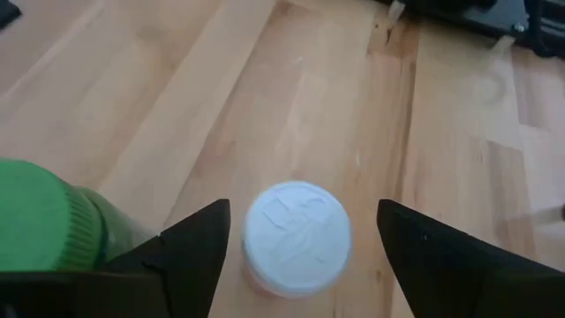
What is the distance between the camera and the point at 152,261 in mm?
61

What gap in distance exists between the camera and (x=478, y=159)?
0.706ft

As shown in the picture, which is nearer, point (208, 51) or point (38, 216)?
point (38, 216)

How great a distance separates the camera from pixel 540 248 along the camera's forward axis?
0.19m

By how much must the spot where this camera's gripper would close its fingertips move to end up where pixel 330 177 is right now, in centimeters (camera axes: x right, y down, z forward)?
(2.3, -0.8, 8.5)

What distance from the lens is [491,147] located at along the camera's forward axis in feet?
0.73

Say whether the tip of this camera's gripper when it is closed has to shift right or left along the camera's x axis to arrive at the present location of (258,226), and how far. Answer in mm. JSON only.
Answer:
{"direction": "left", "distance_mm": 18}

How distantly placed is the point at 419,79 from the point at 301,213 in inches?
8.07

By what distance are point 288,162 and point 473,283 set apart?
5.52 inches

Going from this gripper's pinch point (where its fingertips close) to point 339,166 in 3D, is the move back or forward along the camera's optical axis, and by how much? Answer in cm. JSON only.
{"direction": "forward", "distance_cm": 8.9}

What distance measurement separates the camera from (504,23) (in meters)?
0.26

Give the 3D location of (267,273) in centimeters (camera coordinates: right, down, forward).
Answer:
(-0.4, 3.5, 8.9)

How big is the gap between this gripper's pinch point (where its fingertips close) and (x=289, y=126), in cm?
10.8

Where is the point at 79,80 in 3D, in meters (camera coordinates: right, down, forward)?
(-0.145, -0.058, 0.204)

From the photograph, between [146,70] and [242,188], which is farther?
[146,70]

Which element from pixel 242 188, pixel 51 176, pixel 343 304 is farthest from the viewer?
pixel 242 188

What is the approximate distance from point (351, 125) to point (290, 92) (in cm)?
5.3

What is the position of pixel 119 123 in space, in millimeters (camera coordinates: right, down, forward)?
(-109, -25, 193)

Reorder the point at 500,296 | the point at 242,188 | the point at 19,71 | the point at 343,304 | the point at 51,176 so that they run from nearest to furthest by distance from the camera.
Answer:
the point at 500,296 < the point at 51,176 < the point at 343,304 < the point at 242,188 < the point at 19,71

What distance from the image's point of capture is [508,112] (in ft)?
0.79

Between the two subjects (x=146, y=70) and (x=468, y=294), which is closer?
(x=468, y=294)

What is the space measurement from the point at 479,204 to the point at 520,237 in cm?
3.1

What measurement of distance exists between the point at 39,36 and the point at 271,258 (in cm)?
25.8

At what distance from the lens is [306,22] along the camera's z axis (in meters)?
0.26

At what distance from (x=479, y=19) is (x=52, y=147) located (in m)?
0.36

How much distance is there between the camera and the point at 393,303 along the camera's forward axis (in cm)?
16.2

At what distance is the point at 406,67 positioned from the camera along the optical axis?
25.1 cm
